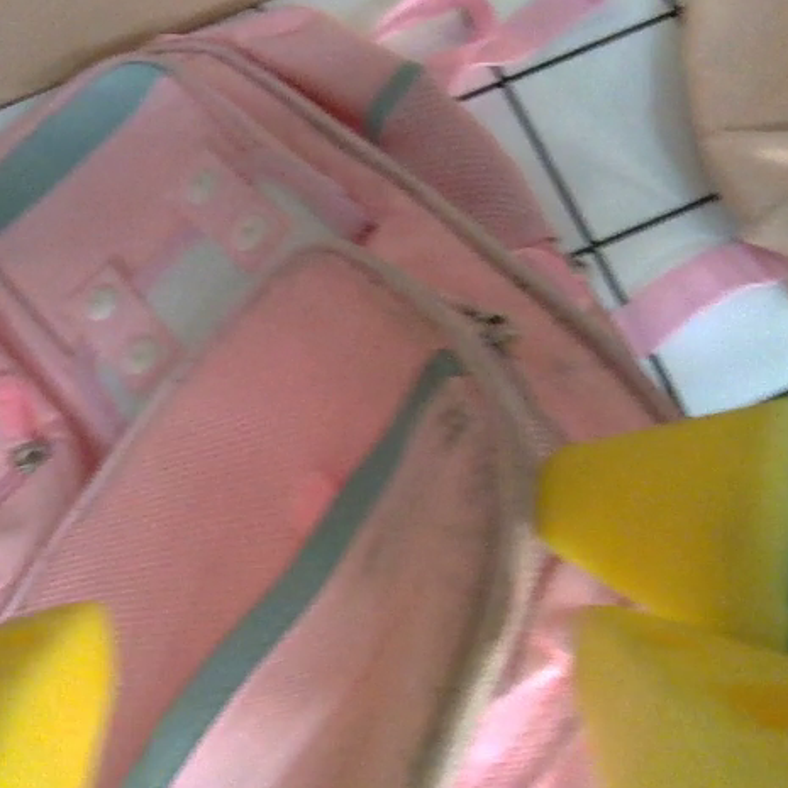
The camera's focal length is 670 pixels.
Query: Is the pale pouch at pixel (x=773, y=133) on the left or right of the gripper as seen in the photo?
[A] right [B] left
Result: [A] right
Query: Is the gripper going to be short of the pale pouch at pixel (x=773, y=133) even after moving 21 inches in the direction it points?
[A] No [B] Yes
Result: [A] No
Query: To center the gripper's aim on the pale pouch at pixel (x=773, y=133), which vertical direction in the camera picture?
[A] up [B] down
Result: [A] up
